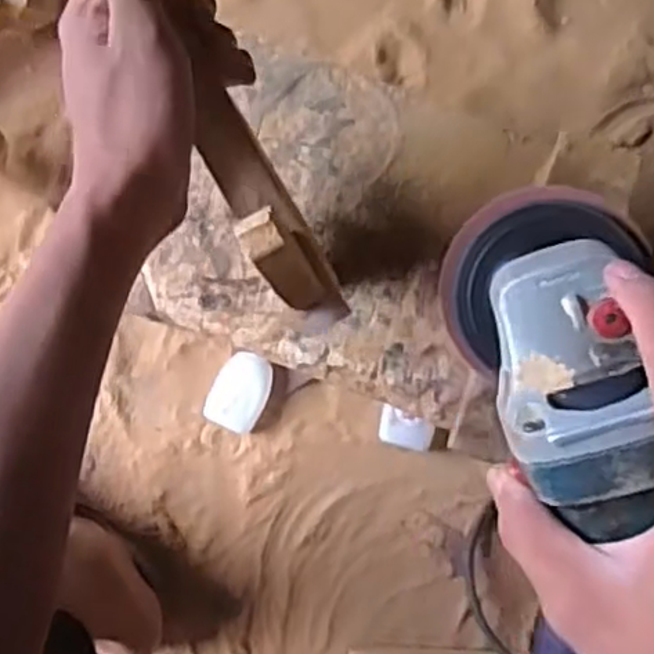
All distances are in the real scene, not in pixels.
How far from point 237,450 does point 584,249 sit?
45.7 cm

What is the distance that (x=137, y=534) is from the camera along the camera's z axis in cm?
73.6

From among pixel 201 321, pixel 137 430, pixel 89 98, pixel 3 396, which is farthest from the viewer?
pixel 137 430

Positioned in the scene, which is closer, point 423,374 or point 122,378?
point 423,374

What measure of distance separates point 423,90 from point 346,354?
31.1 centimetres

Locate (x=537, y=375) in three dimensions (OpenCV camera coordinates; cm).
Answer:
(7.8, 1.8, 33.6)

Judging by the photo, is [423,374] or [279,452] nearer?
[423,374]

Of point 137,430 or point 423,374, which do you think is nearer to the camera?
point 423,374

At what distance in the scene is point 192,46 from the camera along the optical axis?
0.401m

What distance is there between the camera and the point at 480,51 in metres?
0.801

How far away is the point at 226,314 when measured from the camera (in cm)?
60.4

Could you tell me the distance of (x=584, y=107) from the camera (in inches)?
31.22

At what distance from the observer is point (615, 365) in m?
0.329

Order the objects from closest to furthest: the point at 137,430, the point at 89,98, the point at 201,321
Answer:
1. the point at 89,98
2. the point at 201,321
3. the point at 137,430

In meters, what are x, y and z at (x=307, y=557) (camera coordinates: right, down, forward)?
(-0.016, 0.187, 0.745)

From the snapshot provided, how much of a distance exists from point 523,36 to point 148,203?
535mm

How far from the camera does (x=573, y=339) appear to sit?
1.098 feet

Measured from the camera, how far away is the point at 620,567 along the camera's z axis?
316 millimetres

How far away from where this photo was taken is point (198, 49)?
40.3 cm

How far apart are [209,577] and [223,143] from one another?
437mm

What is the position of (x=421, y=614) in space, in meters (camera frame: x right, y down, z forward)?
(0.075, 0.231, 0.744)

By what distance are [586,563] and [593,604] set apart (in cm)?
1.4

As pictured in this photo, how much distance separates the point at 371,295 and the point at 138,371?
243 mm
